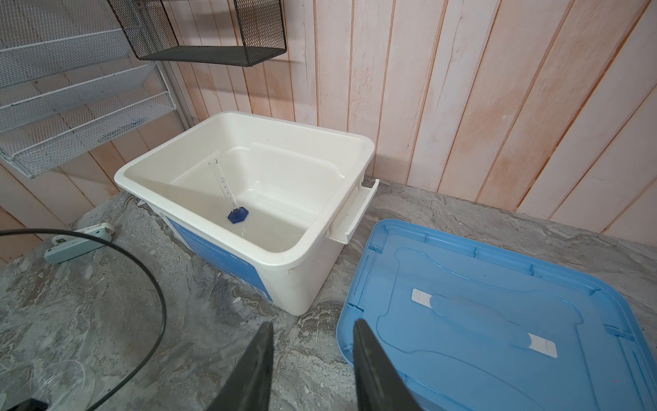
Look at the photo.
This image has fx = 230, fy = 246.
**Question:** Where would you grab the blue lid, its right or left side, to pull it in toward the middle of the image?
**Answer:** left

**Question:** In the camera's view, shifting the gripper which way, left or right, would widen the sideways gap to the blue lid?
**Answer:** left

